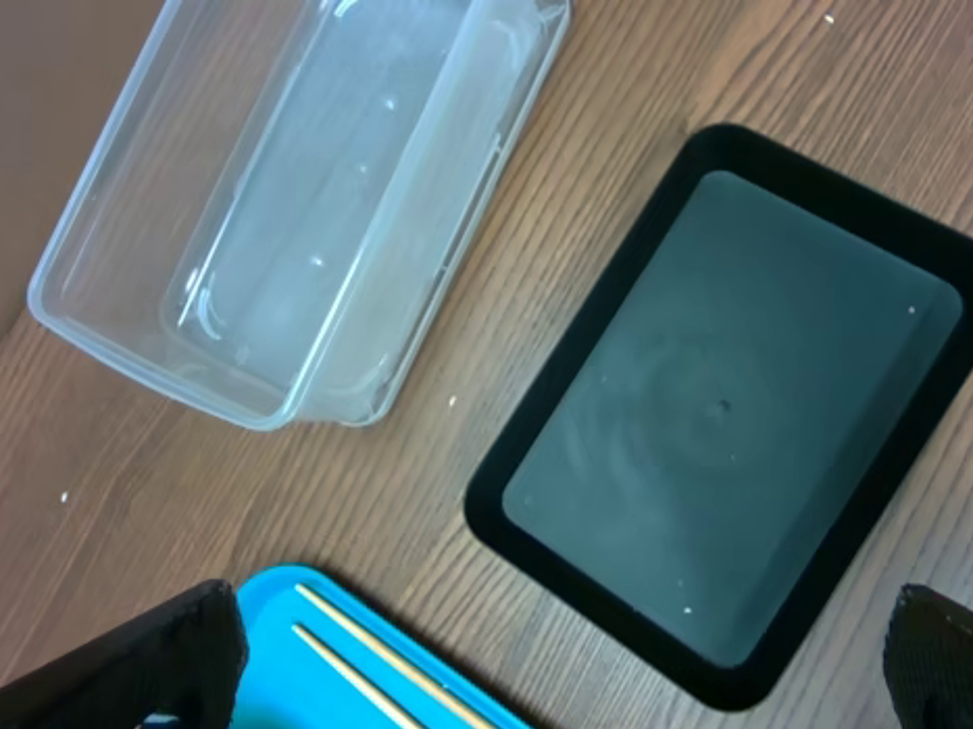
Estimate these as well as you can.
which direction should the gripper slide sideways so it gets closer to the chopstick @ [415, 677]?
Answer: left
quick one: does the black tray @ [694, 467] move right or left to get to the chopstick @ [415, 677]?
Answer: left
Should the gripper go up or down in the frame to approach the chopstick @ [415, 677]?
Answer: down
